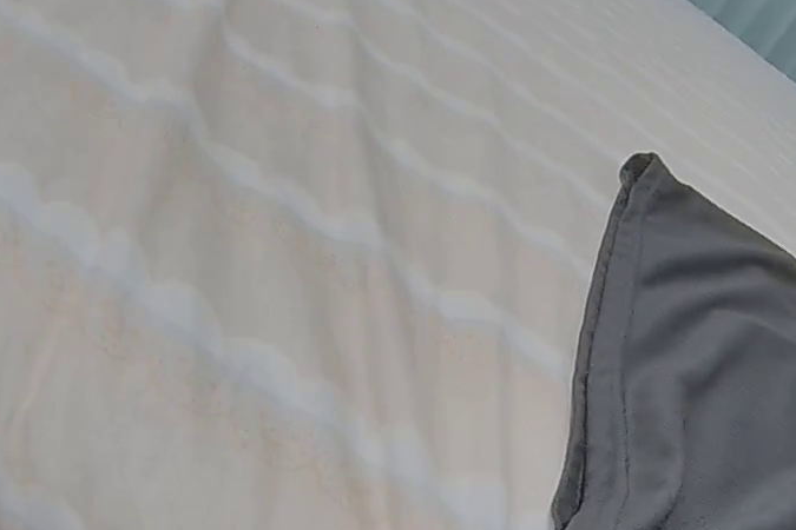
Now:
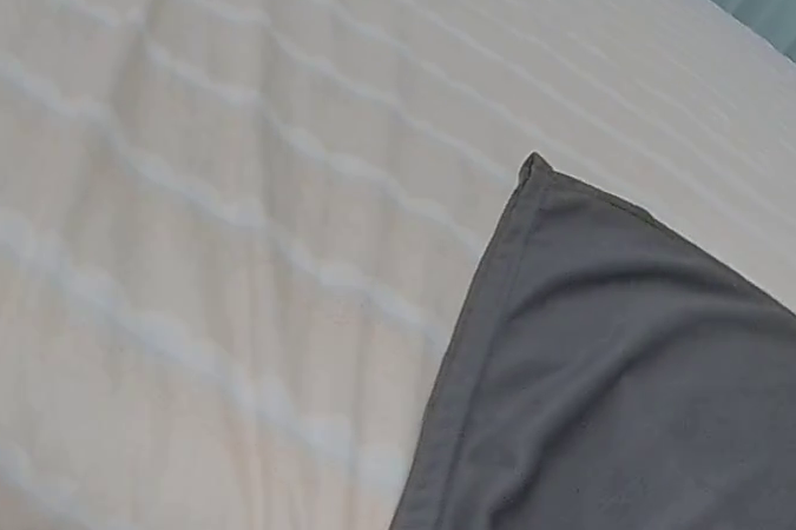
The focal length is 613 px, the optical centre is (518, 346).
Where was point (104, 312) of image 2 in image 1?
[188, 336]
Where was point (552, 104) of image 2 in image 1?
[637, 135]
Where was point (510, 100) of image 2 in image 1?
[599, 129]
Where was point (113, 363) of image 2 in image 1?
[201, 402]
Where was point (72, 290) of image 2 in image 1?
[146, 305]
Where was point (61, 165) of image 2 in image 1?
[131, 153]
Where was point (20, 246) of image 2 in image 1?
[79, 246]
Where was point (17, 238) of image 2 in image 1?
[74, 235]
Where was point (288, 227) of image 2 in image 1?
[400, 247]
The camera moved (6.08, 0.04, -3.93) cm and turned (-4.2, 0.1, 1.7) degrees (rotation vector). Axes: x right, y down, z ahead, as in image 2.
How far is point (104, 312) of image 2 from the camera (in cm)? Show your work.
In image 1: (188, 336)
Lens distortion: too large to triangulate
Depth by eye ≈ 21.3 cm
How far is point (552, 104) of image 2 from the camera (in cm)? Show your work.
In image 1: (637, 135)
Lens distortion: too large to triangulate
Depth by eye ≈ 50.1 cm
